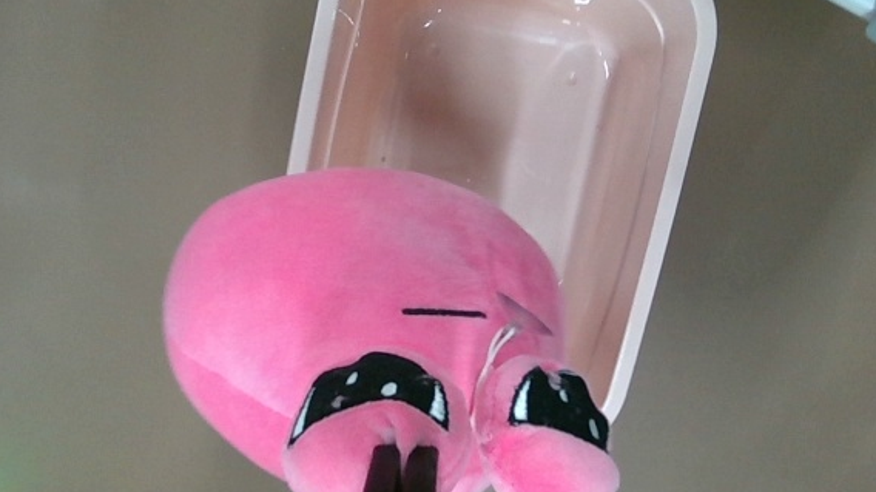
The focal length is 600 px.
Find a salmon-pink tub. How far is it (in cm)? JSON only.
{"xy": [514, 54], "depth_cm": 49.1}
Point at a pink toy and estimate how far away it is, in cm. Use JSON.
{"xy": [353, 312], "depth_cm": 20.0}
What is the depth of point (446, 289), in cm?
20.3
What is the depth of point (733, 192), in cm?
49.8
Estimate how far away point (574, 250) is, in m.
0.505
